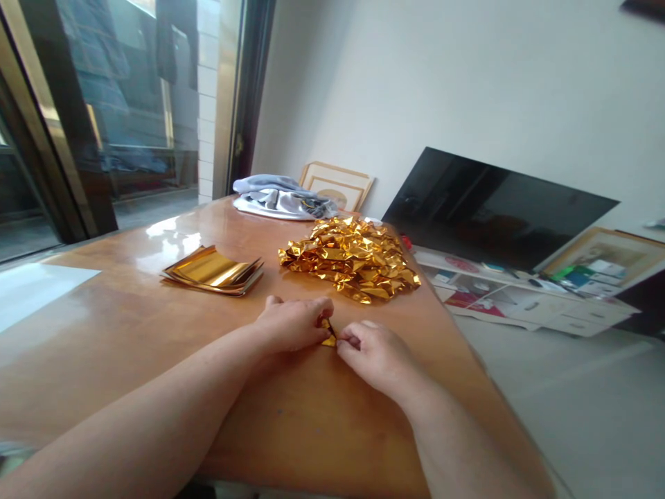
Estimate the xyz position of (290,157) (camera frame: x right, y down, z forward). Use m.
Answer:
(-0.285, -0.816, 1.510)

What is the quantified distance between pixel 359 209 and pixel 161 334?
150.8 cm

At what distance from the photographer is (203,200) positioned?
4.808 feet

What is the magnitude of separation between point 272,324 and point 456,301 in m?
1.92

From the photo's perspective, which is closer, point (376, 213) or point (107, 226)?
point (107, 226)

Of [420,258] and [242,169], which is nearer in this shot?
[242,169]

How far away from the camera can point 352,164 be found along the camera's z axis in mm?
1530

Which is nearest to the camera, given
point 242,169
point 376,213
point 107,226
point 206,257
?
point 206,257

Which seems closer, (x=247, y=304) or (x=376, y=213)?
(x=247, y=304)

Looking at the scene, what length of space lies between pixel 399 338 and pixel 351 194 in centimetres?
146.8

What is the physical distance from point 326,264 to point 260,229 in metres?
0.86

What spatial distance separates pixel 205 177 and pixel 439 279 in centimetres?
182.7

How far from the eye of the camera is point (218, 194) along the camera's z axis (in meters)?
1.39

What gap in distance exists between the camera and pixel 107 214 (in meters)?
0.65

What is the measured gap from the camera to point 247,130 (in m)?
1.18

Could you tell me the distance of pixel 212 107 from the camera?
1.16 meters

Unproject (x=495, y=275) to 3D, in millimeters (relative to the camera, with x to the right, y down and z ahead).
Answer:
(1165, 246, 1617)

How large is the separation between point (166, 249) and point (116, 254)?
2343 mm

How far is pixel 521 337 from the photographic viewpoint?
78.24 inches

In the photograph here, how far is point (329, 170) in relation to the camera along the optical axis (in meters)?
1.53

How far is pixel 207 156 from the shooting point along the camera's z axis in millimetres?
1297

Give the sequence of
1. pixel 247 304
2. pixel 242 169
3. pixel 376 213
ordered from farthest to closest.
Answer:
pixel 376 213
pixel 242 169
pixel 247 304

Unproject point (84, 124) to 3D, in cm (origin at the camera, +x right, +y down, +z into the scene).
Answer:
(-56.7, -37.9, 50.3)
